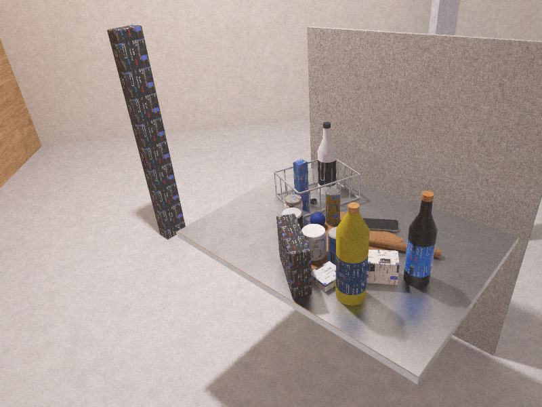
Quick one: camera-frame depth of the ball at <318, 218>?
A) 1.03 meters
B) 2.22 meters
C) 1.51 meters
C) 1.51 meters
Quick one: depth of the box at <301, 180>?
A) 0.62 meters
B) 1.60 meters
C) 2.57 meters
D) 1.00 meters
B) 1.60 meters
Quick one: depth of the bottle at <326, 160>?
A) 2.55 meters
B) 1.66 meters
B) 1.66 meters
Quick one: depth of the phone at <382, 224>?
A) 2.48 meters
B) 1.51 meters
B) 1.51 meters
